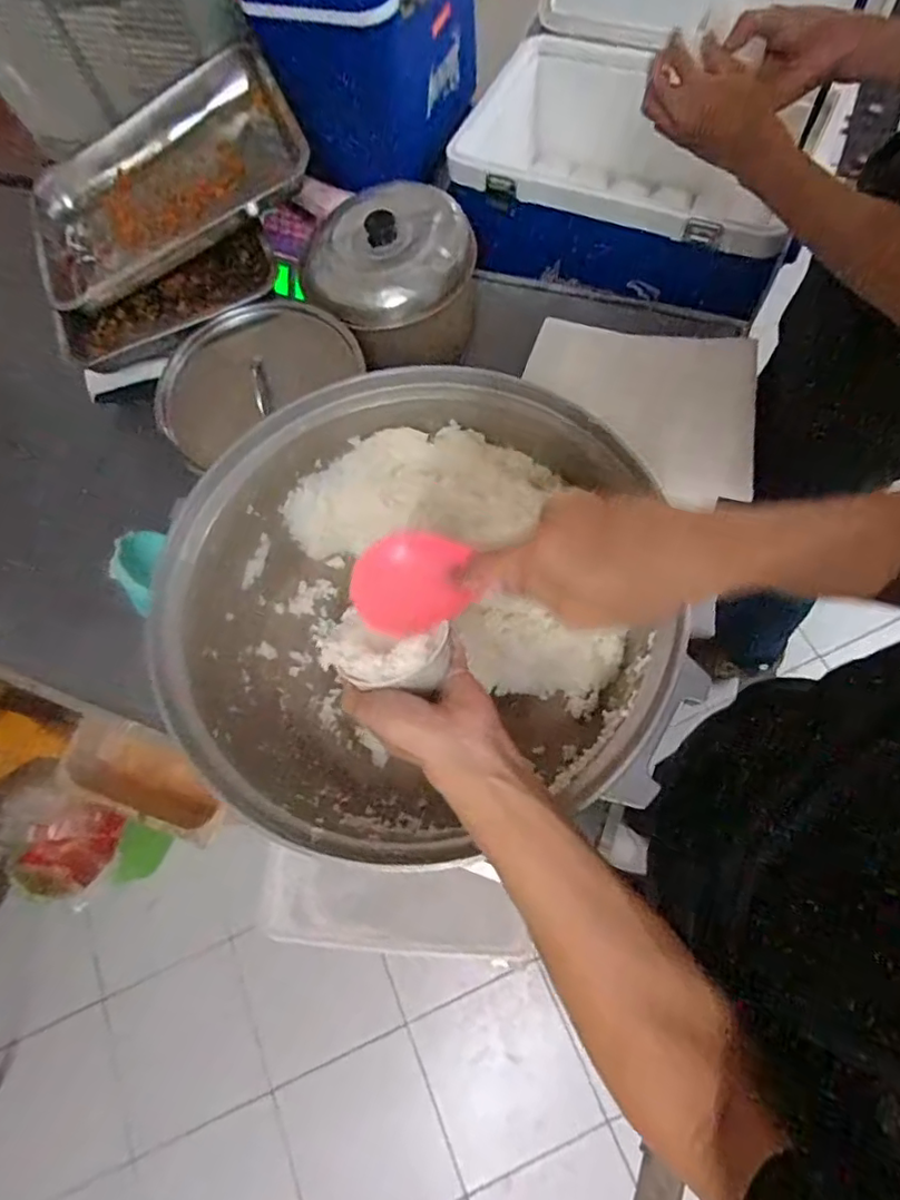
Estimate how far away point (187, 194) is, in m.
0.822
